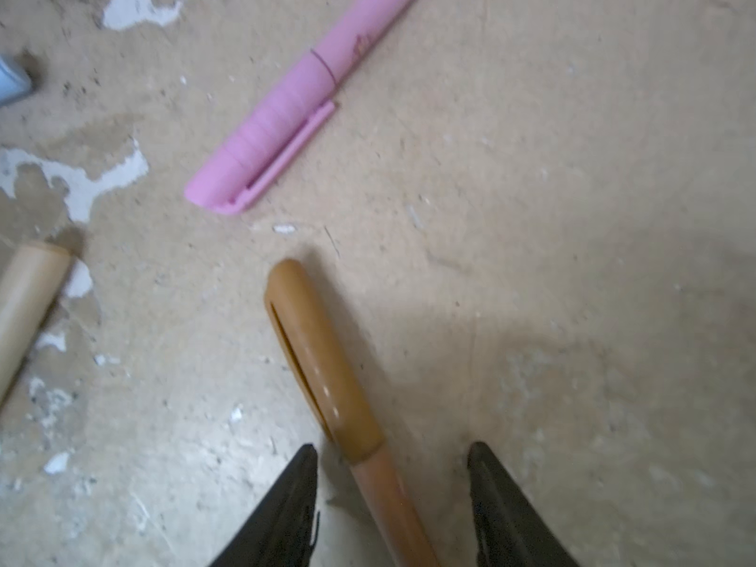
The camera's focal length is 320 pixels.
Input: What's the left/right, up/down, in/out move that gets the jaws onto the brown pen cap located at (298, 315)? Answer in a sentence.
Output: Reaching the brown pen cap means the fingers travel 3 centimetres to the left, 4 centimetres up and 2 centimetres forward.
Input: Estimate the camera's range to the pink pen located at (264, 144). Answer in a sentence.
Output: Measured from the camera, the pink pen is 10 centimetres away.
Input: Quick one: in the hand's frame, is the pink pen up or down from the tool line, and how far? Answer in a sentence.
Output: To line the gripper up with the pink pen in its own frame, it must move 8 centimetres up.
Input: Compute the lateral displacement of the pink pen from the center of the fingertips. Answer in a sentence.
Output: Centering the tool tip on the pink pen calls for a sideways translation of 4 centimetres to the left.
